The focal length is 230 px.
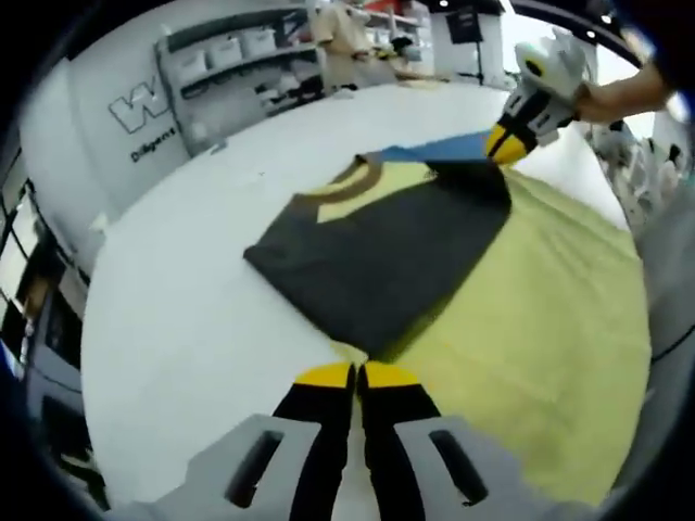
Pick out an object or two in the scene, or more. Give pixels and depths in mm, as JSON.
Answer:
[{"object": "yellow-green template sheet", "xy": [543, 326], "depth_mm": 125}, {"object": "white table", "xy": [185, 315], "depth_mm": 188}, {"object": "brown collar", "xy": [353, 185], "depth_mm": 271}, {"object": "dark grey garment", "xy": [380, 255], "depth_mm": 190}]

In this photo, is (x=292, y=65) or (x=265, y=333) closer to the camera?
(x=265, y=333)

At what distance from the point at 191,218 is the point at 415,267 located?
1.205ft

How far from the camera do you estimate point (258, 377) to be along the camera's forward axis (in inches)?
5.57

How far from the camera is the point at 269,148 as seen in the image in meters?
0.485

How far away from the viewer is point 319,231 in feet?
0.735

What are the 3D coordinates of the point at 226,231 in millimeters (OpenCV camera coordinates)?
(-166, -38, 270)

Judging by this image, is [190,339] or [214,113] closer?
[190,339]

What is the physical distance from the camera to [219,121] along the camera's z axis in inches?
48.67

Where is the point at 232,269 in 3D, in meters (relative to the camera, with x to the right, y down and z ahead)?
(-0.126, 0.010, 0.220)

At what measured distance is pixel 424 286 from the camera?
165 mm

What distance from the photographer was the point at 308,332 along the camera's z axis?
16.2 centimetres

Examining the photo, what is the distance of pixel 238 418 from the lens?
120 millimetres

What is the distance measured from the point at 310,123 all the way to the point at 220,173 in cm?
31.3

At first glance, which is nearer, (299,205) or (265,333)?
(265,333)

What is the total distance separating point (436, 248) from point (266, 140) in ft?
1.900

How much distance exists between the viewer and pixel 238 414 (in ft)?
0.401

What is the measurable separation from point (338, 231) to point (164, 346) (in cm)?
21.9
